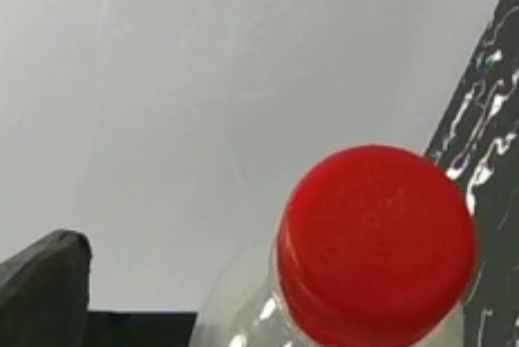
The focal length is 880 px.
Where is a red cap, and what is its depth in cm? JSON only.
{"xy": [374, 231], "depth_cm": 13.6}
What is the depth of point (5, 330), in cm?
10.5
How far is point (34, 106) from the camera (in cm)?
76.8
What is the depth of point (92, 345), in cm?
25.0
